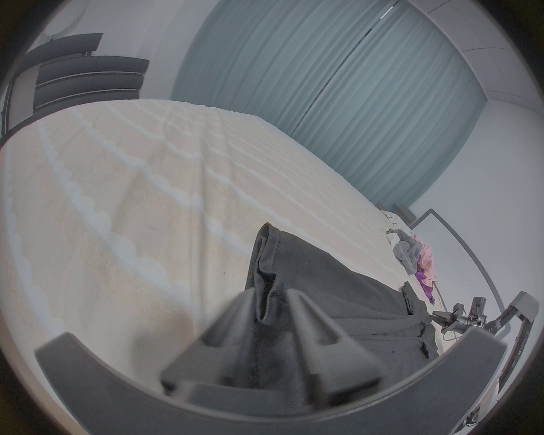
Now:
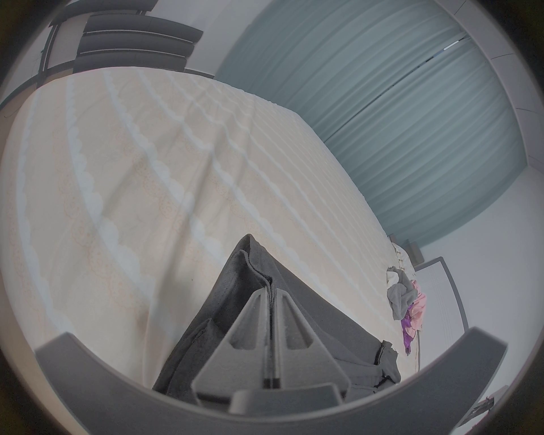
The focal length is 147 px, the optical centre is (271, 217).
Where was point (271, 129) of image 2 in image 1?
[242, 133]
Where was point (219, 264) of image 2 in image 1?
[245, 253]
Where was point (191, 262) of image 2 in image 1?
[218, 256]
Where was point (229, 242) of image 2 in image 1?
[245, 232]
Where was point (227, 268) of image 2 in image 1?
[254, 255]
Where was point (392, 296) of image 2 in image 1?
[399, 254]
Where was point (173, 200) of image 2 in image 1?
[181, 204]
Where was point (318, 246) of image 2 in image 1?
[320, 222]
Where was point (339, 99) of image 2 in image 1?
[293, 93]
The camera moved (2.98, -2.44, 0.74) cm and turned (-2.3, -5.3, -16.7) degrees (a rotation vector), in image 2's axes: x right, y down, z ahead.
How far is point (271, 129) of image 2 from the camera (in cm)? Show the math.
In image 1: (242, 133)
Lens distortion: too large to triangulate
Estimated depth ≈ 42.8 cm
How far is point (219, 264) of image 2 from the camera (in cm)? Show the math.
In image 1: (245, 253)
Lens distortion: small
Without the rotation = (245, 253) rotated by (2.3, 5.3, 16.7) degrees = (251, 240)
Parallax in x = 251 - 219 = 32 px
Pixels from centre = 251 - 271 = -20 px
Depth = (focal length * move right - pixels from centre * move ahead) / parallax = (147 * 2.98 - (-20) * 0.74) / 32 = (438.06 - (-14.8)) / 32 = 452.86 / 32 = 14.2 cm
